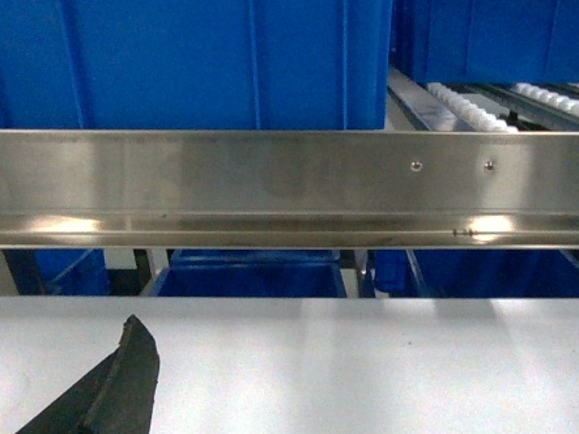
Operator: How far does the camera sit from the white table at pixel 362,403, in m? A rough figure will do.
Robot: 0.41 m
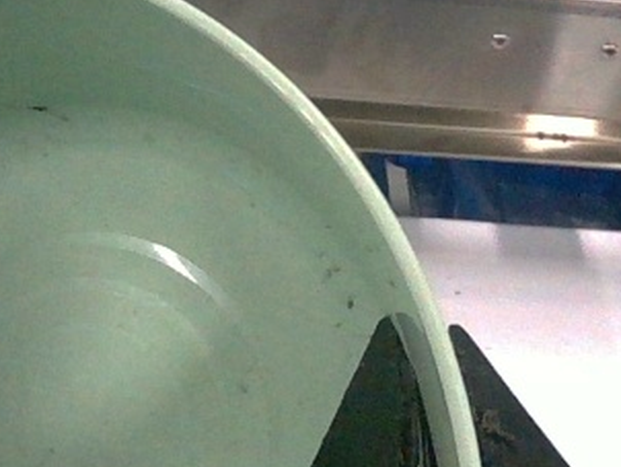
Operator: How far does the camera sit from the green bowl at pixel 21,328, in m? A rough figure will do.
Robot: 0.12 m
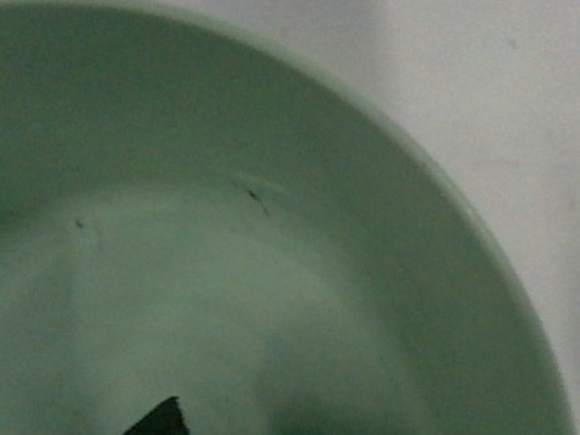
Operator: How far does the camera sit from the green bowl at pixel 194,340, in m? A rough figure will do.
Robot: 0.12 m
